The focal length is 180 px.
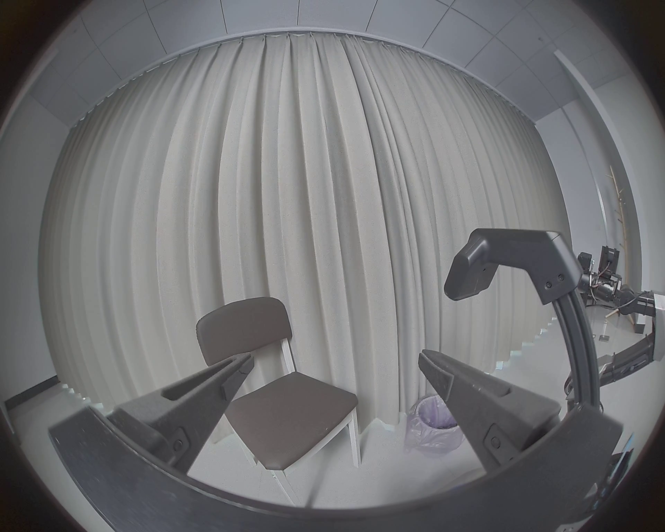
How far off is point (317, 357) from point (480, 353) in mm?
1017

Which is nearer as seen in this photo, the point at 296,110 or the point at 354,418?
the point at 354,418

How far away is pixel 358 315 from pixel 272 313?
14.81 inches

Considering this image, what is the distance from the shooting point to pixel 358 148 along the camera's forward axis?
0.780 m

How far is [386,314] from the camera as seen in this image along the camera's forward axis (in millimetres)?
768

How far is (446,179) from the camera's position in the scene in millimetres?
884

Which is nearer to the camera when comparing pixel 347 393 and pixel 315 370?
pixel 347 393

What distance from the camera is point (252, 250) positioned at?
0.747 meters

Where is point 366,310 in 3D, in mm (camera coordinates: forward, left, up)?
(820, -162, -209)

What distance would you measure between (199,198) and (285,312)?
65.0cm

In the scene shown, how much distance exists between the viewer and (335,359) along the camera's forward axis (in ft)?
2.616

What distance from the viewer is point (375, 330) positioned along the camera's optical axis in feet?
2.674

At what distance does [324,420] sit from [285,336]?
0.395 meters

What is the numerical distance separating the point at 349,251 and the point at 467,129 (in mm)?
1323

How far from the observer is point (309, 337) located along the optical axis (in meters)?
0.776

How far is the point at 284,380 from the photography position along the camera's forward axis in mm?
679

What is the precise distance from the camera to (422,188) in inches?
31.56

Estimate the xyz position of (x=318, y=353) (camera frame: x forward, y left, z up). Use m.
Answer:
(0.790, 0.060, -0.413)

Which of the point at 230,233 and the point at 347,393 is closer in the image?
the point at 347,393

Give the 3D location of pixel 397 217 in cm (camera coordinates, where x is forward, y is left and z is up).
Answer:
(77.7, -30.0, 22.0)

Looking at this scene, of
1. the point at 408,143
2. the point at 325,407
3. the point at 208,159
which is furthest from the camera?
the point at 408,143

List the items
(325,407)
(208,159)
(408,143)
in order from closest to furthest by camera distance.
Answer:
(325,407)
(208,159)
(408,143)

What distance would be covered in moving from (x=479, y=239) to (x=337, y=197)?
0.604 metres
